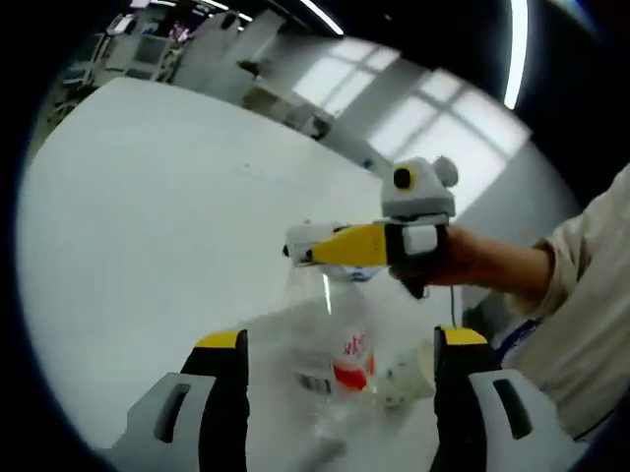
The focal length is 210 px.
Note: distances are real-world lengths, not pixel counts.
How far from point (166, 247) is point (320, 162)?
2.397 feet

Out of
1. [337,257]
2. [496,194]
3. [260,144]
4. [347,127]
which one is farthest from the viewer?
[347,127]

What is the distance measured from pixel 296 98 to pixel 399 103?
209.6 centimetres

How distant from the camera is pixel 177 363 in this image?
0.105 metres

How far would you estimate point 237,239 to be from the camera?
243mm

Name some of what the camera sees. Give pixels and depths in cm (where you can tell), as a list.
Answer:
- white table [167, 226]: 17.6 cm
- clear plastic bottle [340, 359]
- white paper cup [408, 374]: 17.3 cm

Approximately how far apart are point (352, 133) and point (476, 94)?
1.976 m

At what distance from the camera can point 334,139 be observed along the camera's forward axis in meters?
1.773

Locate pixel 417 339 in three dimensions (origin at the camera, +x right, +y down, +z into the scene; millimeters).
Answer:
(156, 186, 349)

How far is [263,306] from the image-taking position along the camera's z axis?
20.3 centimetres

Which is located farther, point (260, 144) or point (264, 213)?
point (260, 144)

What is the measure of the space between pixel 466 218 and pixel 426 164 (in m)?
2.425

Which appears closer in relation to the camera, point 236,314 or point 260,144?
point 236,314

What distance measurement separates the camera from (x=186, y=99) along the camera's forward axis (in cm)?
42.1

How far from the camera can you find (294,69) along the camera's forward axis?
3.382m

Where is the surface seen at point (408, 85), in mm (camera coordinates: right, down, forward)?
(1059, -2321, 2303)

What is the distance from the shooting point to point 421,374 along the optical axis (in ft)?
0.513

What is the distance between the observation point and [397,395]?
0.171 metres
